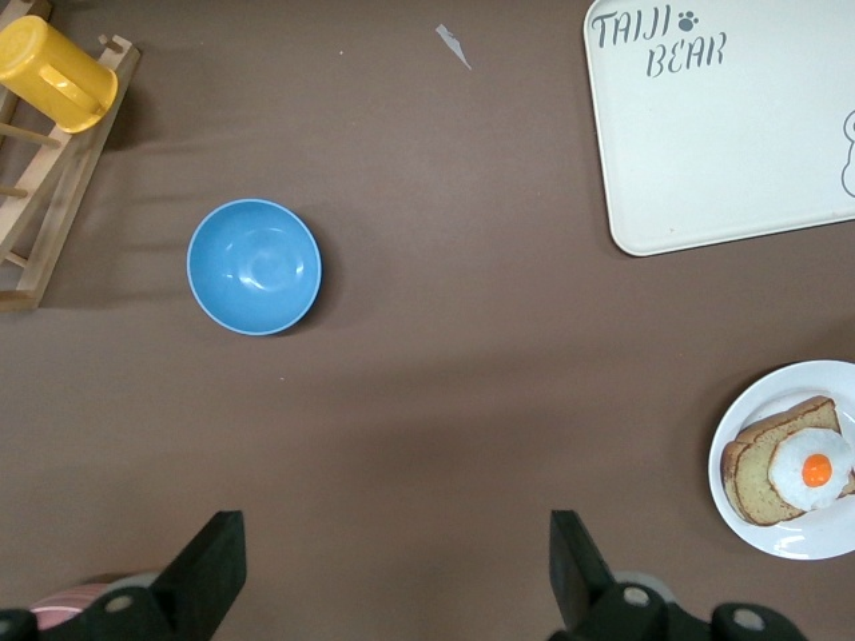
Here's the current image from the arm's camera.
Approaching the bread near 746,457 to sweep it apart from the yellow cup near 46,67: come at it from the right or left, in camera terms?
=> left
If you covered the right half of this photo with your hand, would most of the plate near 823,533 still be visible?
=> no
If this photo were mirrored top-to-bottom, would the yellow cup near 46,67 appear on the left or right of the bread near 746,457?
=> left
